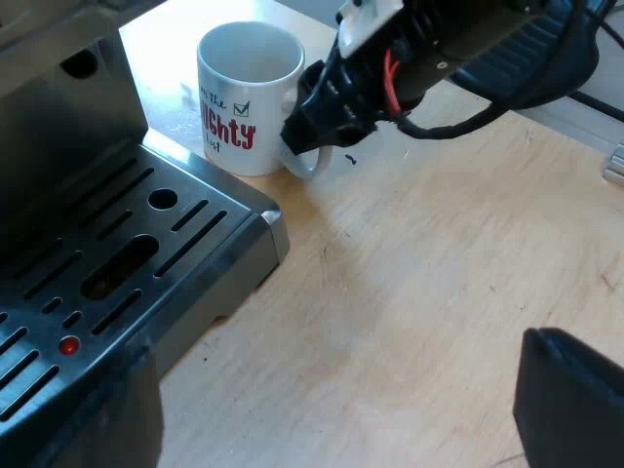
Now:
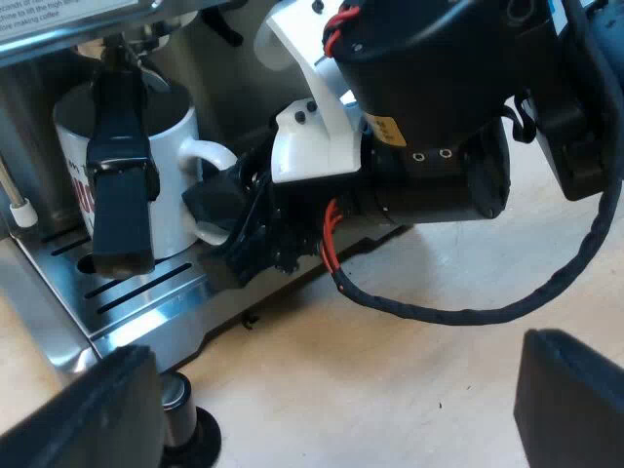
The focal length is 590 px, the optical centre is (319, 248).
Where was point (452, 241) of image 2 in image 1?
[319, 285]
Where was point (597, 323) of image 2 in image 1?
[485, 360]
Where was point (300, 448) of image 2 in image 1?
out of view
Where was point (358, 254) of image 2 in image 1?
[211, 329]
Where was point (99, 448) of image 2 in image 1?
on the gripper
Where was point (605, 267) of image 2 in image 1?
[484, 284]
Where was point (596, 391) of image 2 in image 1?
on the gripper
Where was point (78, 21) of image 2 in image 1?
out of view
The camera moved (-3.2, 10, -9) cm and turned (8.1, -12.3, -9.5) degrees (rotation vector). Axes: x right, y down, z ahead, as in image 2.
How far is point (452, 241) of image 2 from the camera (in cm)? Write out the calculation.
In image 1: (319, 285)
Lens distortion: small
With the camera's turn undone = (319, 285) rotated by (-8.1, 12.3, 9.5) degrees = (435, 382)
Parallax in y = 382 − 241 = 141 px
Pixels from centre = 382 − 248 = 134 px
Depth = (focal length × move down − pixels from centre × move ahead) ÷ parallax = (590 × 10 − 134 × (-9)) ÷ 141 = (5900 − (-1206)) ÷ 141 = 7106 ÷ 141 = 50.4 cm
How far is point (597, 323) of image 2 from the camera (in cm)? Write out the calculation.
In image 1: (485, 360)
Lens distortion: small
With the camera's turn undone = (485, 360) rotated by (-8.1, 12.3, 9.5) degrees = (611, 505)
Parallax in y = 505 − 323 = 182 px
Pixels from centre = 505 − 248 = 257 px
Depth = (focal length × move down − pixels from centre × move ahead) ÷ parallax = (590 × 10 − 257 × (-9)) ÷ 182 = (5900 − (-2313)) ÷ 182 = 8213 ÷ 182 = 45.1 cm
